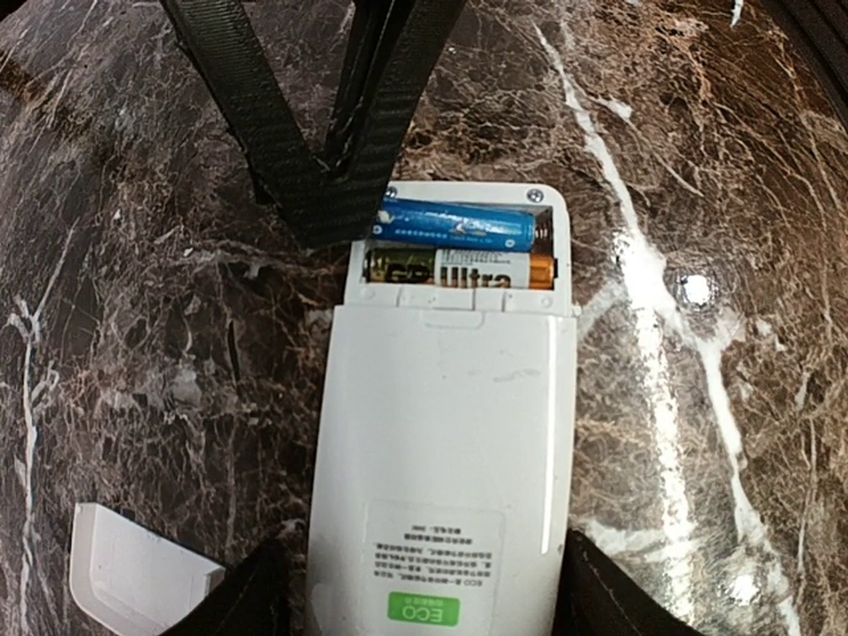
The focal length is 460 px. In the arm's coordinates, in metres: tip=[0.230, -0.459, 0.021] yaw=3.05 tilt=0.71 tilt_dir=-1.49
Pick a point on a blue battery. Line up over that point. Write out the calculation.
Blue battery: at (407, 221)
Where the gripper would land: (423, 560)
Offset right in the image ≈ -0.001 m
Offset up in the image ≈ 0.078 m
Image right, in the arm's axes = (cos(yaw), sin(yaw)) = (cos(3.05), sin(3.05)) = (-0.996, 0.091)
Image up, in the arm's axes = (-sin(yaw), cos(yaw)) = (-0.091, -0.996)
Move = offset right × image right + offset up × image up = -0.001 × (-0.996, 0.091) + 0.078 × (-0.091, -0.996) = (-0.006, -0.078) m
New position = tip + move = (0.230, -0.459) + (-0.006, -0.078) = (0.224, -0.537) m
Distance to move = √((-0.006)² + (-0.078)²) = 0.078 m
Lined up to begin with (within 0.02 m)? 0.078 ≥ 0.02, so no
